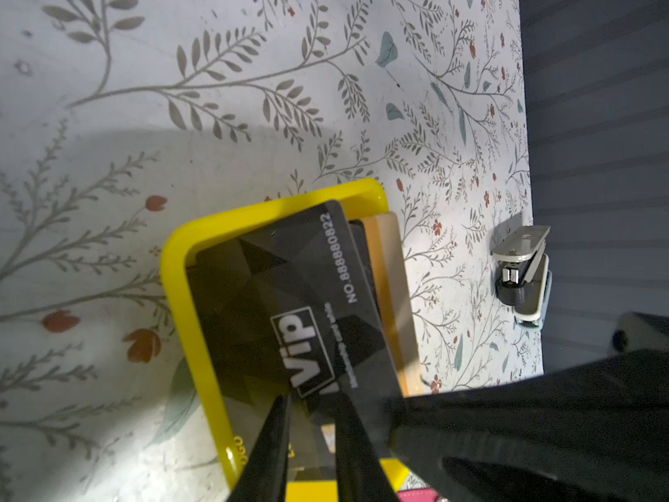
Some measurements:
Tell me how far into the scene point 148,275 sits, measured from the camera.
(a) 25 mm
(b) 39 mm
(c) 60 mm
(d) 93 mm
d
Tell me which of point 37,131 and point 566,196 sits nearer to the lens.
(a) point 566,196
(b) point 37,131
b
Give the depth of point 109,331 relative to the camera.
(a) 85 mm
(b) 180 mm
a
